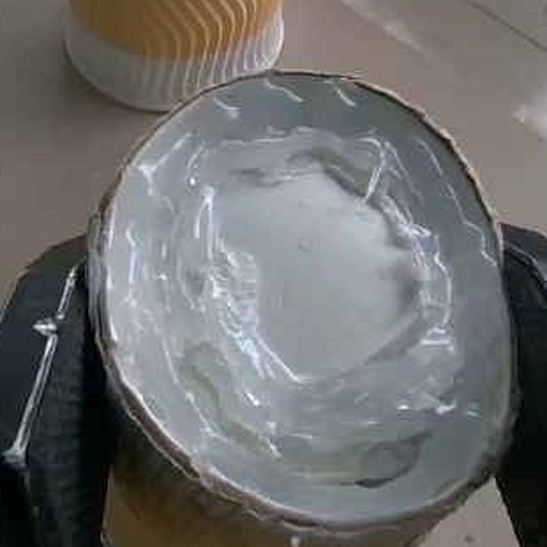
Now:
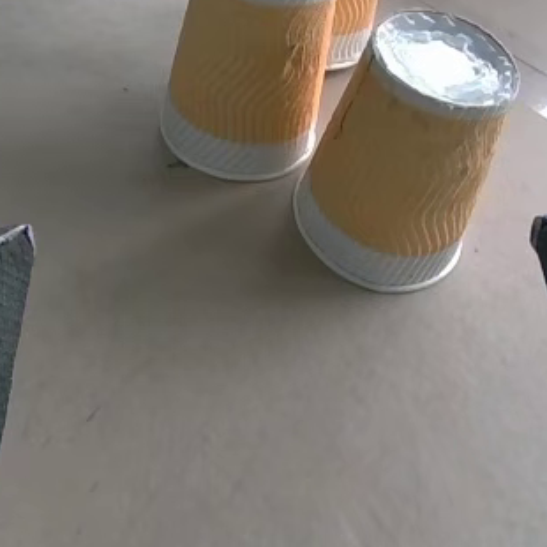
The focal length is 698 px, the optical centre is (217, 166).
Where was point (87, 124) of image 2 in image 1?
out of view
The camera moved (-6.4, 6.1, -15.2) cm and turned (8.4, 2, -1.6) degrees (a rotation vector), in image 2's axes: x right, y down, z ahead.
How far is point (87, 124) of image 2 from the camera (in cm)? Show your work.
In image 1: out of view, so can't triangulate
Estimated depth ≈ 30.7 cm
